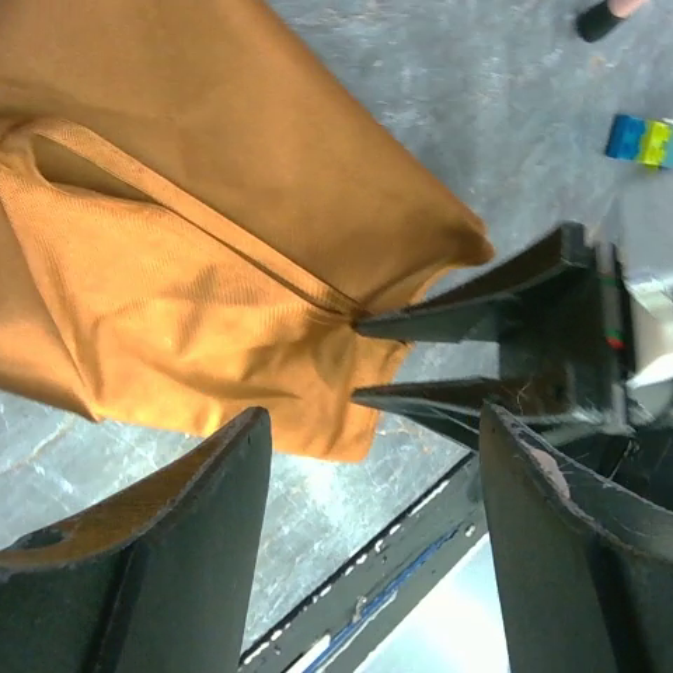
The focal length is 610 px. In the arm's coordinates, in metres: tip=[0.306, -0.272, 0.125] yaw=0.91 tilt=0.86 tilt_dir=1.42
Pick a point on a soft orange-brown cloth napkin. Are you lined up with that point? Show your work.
Soft orange-brown cloth napkin: pixel (149, 213)
Where the gripper would land if lowered straight down: (151, 288)
Offset right in the image ≈ 0.004 m
Offset up in the image ≈ 0.028 m
Image right, in the arm's axes = (cos(yaw), sin(yaw)) = (cos(0.91), sin(0.91)) = (0.614, 0.790)
Image up, in the arm's axes = (-sin(yaw), cos(yaw)) = (-0.790, 0.614)
Move = offset right × image right + offset up × image up = 0.004 × (0.614, 0.790) + 0.028 × (-0.790, 0.614) = (-0.020, 0.020) m
Goal = tip + move = (0.306, -0.272) + (-0.020, 0.020) = (0.286, -0.252) m
Distance to move = √((-0.020)² + 0.020²) = 0.028 m
Lined up (within 0.02 m)? 0.028 ≥ 0.02, so no
